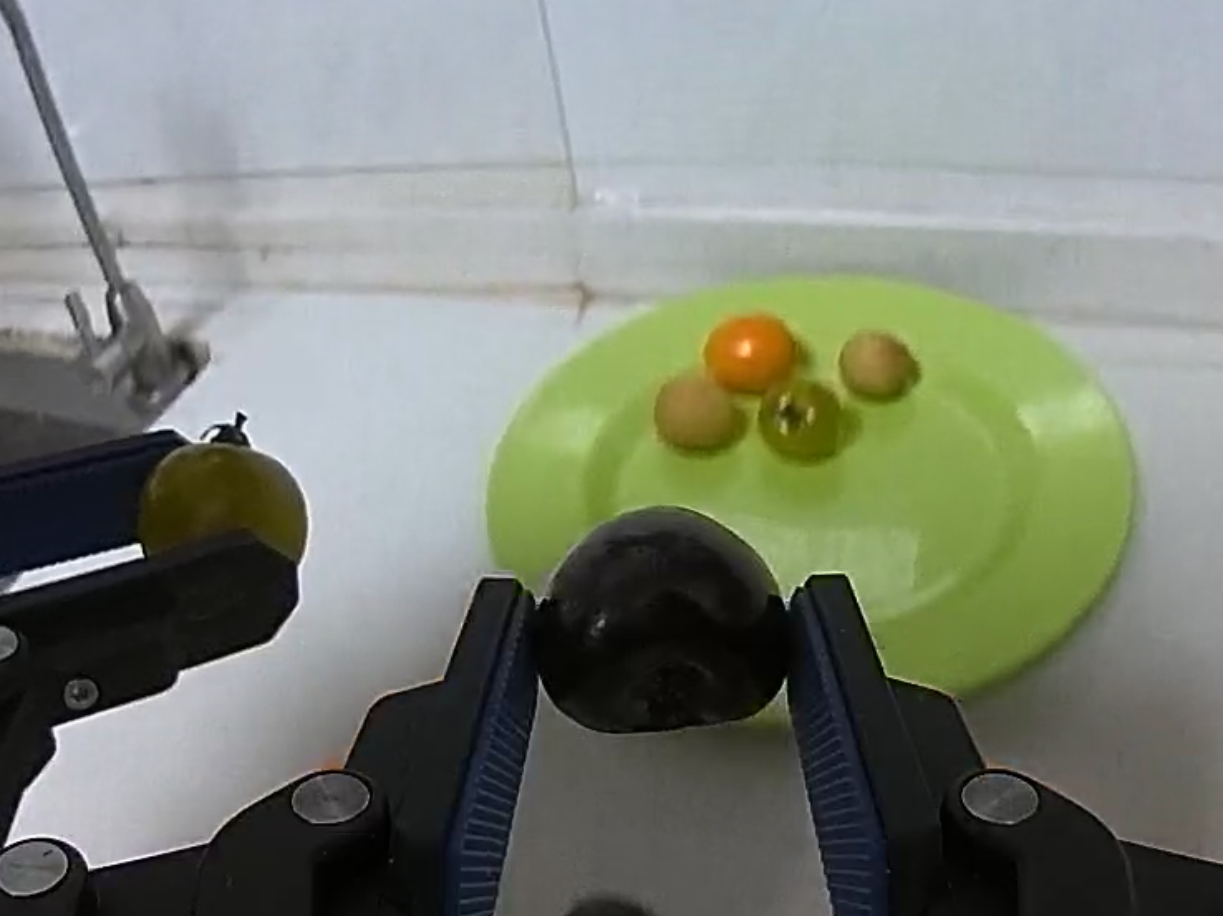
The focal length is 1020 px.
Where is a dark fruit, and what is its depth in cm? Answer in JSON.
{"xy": [660, 623], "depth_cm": 10.9}
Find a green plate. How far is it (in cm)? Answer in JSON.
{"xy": [973, 504], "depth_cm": 32.9}
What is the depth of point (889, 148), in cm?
41.6
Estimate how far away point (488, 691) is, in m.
0.09
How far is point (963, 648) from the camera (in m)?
0.27
